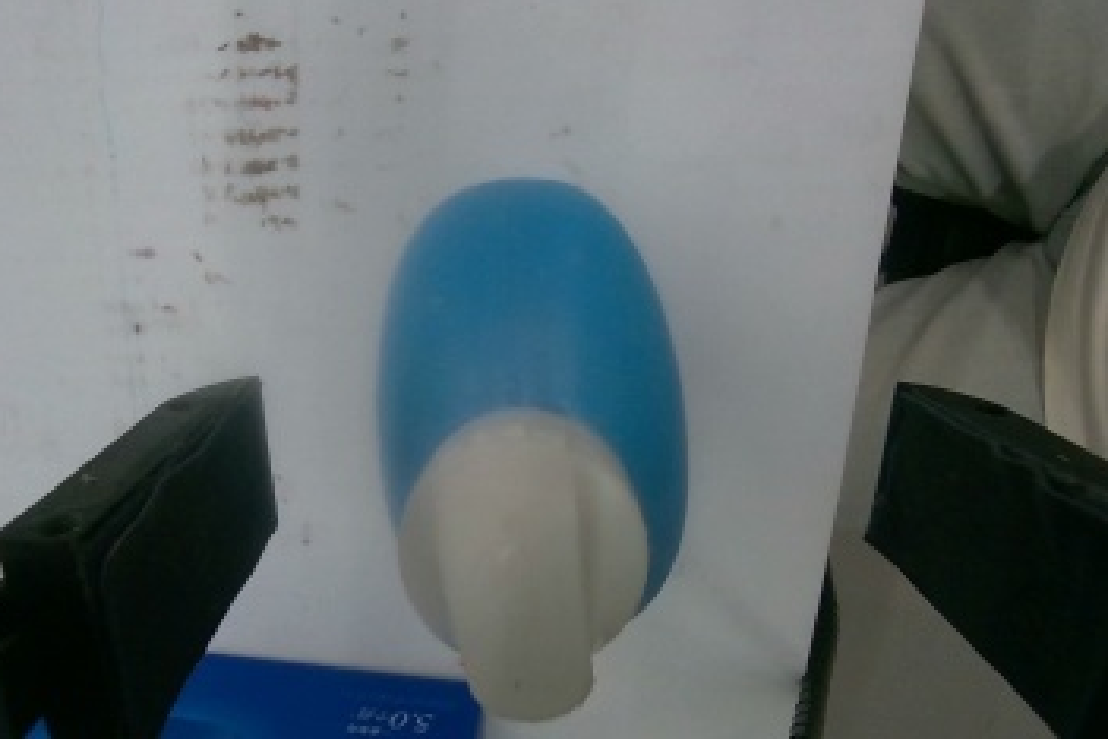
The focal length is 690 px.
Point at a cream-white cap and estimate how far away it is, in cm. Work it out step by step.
Pixel: (528, 456)
Edges: (452, 436), (595, 651)
Size in the image = √((595 − 452)² + (651 − 436)²) = 258 px
True size ≈ 3.3 cm
Distance = focal length × true size / size in the image = 690 × 3.3 / 258 = 8.8 cm
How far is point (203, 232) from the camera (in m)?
0.27
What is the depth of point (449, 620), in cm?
8.4
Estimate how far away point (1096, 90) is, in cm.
34.7
